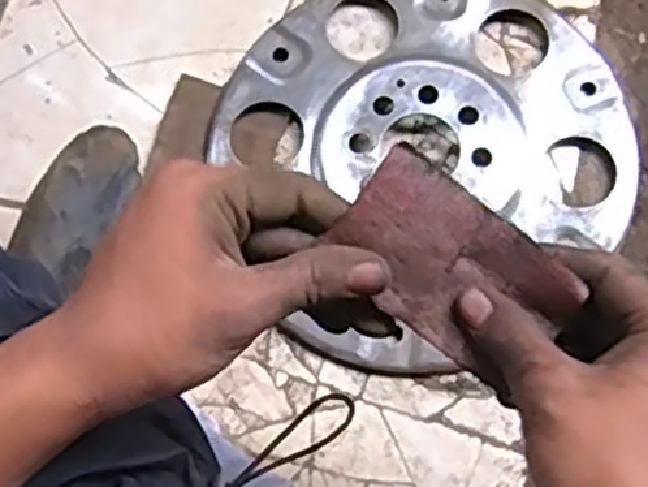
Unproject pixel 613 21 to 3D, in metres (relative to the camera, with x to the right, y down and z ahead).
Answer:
(0.192, -0.147, 0.604)

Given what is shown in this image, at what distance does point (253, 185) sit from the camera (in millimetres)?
356

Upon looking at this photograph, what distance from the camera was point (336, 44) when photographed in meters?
0.617

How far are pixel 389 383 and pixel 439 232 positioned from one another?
20.7cm

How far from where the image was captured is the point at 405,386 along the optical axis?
21.92 inches

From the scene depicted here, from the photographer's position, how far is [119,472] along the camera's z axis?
0.419 m

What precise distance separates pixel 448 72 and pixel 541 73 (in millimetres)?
61

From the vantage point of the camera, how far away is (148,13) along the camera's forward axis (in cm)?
64.7

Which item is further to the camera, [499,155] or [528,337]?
[499,155]

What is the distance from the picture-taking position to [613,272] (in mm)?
355

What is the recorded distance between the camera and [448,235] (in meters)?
0.372

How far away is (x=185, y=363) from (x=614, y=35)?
1.301ft

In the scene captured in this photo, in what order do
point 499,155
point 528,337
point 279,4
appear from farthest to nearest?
point 279,4 > point 499,155 > point 528,337

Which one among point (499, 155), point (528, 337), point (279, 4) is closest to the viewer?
point (528, 337)

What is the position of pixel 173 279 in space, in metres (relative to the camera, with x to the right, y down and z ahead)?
(-0.053, 0.013, 0.336)

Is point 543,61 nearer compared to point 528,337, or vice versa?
point 528,337

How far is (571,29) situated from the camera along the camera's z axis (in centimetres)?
59.9

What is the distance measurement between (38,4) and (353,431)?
367mm

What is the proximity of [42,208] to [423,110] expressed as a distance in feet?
0.782

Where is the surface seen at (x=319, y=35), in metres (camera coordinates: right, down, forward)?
(-0.003, -0.138, 0.616)

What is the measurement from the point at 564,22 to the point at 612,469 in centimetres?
37.6

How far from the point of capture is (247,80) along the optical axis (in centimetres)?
61.4
